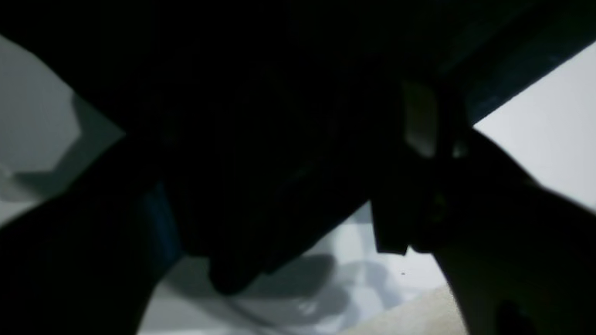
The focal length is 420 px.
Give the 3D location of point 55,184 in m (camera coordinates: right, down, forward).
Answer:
(-0.097, 0.007, 0.171)

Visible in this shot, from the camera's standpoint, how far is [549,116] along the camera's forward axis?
163 millimetres

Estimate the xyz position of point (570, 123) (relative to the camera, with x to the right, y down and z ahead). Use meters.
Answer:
(0.110, -0.018, 0.165)

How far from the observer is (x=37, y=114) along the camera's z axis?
152 mm

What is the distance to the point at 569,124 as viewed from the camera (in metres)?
0.17

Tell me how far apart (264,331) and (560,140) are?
0.17 m

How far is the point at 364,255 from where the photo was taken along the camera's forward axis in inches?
7.79

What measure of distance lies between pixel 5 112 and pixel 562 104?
0.685 feet

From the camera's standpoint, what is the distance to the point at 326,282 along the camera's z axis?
207 mm

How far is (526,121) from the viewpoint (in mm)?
164

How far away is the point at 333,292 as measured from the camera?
211 millimetres

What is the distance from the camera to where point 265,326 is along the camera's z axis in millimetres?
223

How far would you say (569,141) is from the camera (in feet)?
0.56

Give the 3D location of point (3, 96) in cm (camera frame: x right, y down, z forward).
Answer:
(-10.2, -2.5, 14.6)
